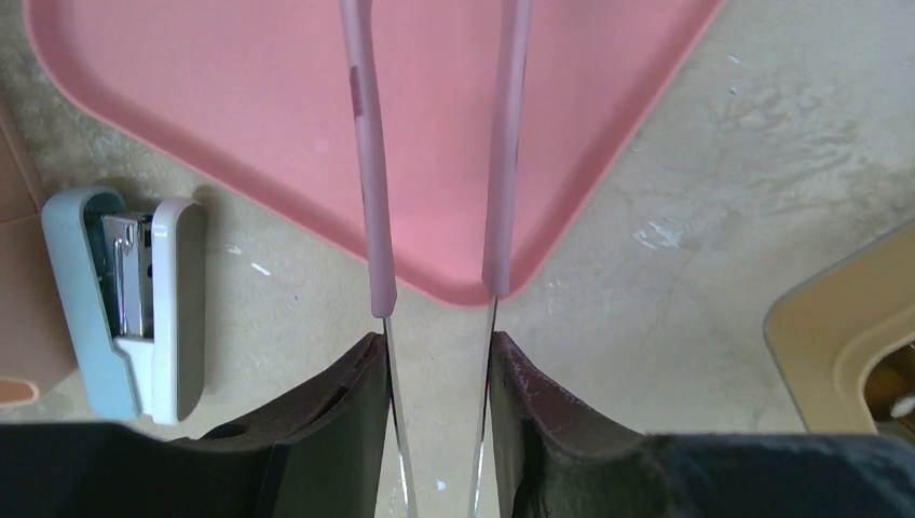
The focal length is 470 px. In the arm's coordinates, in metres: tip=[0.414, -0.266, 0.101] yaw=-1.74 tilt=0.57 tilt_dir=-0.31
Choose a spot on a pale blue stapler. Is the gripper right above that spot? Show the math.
Pale blue stapler: at (135, 302)
Going straight down, the gripper lands at: (433, 275)
Offset right in the picture: about -0.123 m
Offset up in the picture: about -0.003 m
Picture right, in the arm's axes = (cos(yaw), sin(yaw)) = (cos(-1.74), sin(-1.74)) = (-0.168, -0.986)
Picture up, in the arm's axes = (-sin(yaw), cos(yaw)) = (0.986, -0.168)
Move = offset right * picture right + offset up * picture up = -0.123 * (-0.168, -0.986) + (-0.003) * (0.986, -0.168) = (0.018, 0.122) m
Goal = tip + move = (0.414, -0.266) + (0.018, 0.122) = (0.432, -0.144) m
Length of the move = sqrt(0.018^2 + 0.122^2) = 0.123 m
Lined up (within 0.02 m)? 0.123 >= 0.02, so no
